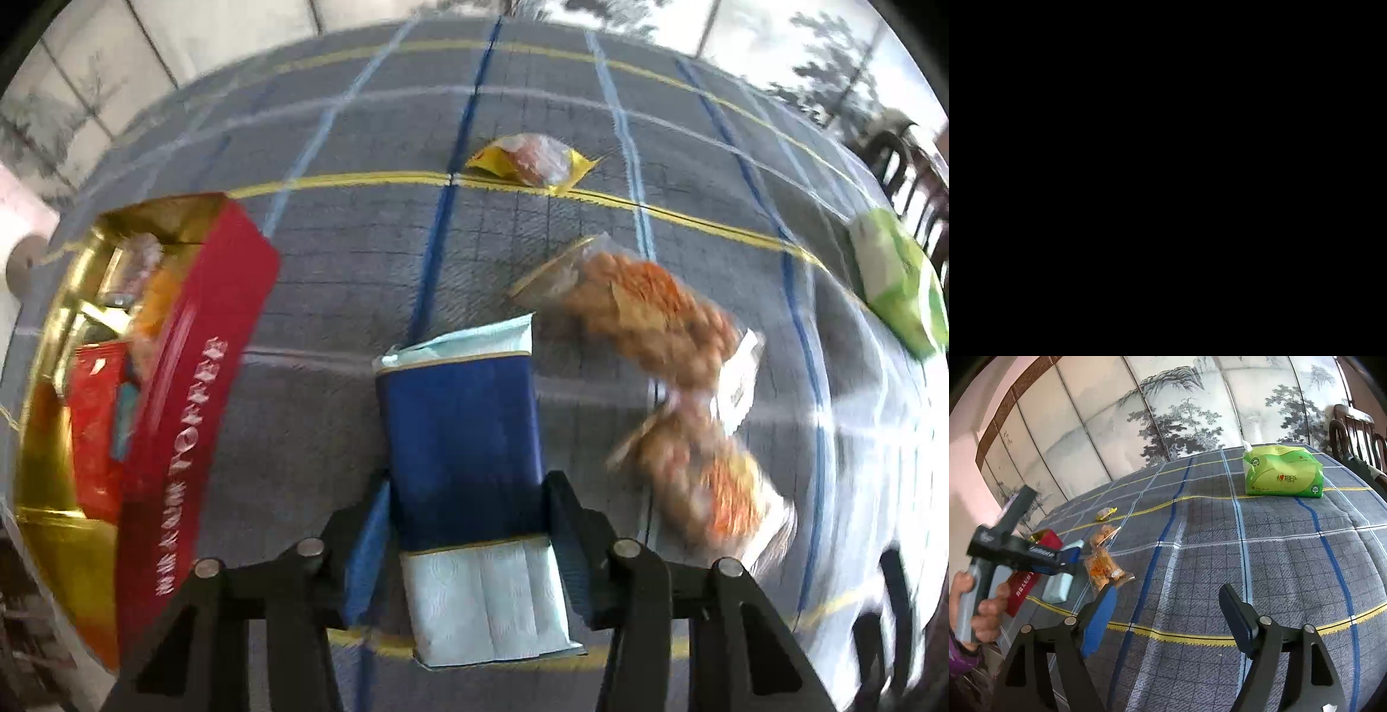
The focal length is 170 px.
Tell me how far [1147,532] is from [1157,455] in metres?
0.898

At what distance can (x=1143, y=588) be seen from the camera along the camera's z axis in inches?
6.98

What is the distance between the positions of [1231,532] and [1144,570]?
0.371 ft

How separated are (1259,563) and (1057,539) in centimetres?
41.7

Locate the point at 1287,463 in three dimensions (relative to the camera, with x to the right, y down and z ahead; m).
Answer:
(0.177, -0.116, 0.181)

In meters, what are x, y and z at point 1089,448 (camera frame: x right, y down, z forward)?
(-0.571, -0.685, 1.003)

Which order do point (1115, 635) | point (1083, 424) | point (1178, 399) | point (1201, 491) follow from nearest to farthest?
point (1115, 635), point (1201, 491), point (1178, 399), point (1083, 424)

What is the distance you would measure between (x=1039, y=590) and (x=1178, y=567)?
28.1 cm

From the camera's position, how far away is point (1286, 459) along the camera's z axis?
7.15 inches

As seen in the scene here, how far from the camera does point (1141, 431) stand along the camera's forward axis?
87.4 cm

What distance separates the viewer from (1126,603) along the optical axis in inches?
6.68

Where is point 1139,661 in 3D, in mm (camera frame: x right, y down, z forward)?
(-24, 102, 117)

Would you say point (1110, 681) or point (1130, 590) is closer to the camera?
point (1110, 681)

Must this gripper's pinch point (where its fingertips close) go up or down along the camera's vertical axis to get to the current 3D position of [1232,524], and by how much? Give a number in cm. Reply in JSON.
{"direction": "up", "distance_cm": 5.8}

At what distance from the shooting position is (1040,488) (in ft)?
4.092

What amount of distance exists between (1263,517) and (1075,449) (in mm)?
1330

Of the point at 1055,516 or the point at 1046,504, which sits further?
the point at 1046,504

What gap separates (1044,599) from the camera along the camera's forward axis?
8.77 inches

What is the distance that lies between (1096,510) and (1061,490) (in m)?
1.154

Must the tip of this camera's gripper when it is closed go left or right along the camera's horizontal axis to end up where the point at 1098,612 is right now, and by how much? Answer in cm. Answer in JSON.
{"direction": "left", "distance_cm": 3.9}

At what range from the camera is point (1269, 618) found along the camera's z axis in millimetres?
68

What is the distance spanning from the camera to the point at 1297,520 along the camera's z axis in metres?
0.165

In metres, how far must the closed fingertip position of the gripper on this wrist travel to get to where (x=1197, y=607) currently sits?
0.036

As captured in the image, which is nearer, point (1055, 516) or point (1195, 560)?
point (1195, 560)

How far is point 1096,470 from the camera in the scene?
1126mm

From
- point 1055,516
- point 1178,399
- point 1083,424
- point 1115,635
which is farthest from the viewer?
point 1083,424

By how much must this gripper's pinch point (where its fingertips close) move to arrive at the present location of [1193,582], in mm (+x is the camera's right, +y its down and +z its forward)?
(25, 4, 33)
